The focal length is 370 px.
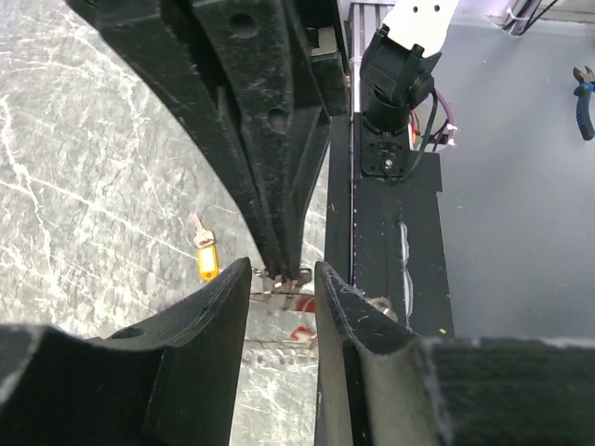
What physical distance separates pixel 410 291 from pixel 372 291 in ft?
0.151

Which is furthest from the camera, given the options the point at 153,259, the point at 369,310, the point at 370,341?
the point at 153,259

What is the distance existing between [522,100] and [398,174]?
0.274 metres

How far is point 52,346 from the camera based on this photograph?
0.037m

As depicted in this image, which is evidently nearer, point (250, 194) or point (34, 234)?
point (250, 194)

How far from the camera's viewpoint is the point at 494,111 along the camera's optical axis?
57.2cm

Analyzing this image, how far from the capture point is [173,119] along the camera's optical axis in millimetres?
548

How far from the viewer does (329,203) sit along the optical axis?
1.629 ft

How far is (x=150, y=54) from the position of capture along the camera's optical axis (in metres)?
0.101

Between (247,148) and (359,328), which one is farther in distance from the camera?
(247,148)

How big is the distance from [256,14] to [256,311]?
0.371 m

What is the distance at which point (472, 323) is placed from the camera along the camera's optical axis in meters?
0.423

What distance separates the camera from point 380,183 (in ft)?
1.654

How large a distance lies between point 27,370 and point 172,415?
1.51 inches

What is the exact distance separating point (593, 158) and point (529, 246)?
7.92 inches

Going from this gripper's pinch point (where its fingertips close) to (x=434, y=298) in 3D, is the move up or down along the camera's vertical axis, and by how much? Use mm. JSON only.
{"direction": "down", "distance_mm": 70}

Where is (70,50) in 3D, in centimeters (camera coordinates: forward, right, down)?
(60.7, -38.2, -29.5)

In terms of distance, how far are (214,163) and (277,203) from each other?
2.8 centimetres

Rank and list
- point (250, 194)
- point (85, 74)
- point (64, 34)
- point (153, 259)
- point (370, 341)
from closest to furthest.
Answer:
point (370, 341) → point (250, 194) → point (153, 259) → point (85, 74) → point (64, 34)

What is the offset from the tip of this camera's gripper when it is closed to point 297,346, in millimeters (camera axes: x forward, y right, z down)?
(260, 7, 118)

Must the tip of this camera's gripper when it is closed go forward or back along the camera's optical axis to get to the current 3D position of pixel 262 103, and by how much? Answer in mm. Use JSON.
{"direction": "back", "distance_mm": 34}

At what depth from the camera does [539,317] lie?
0.429 m

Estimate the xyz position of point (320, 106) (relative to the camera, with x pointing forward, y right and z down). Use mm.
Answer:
(155, 10, -51)

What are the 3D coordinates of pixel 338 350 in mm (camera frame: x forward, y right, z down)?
(72, 8, 25)

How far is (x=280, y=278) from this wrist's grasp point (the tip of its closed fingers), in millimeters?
18

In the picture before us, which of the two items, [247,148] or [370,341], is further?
[247,148]

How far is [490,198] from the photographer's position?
50.0cm
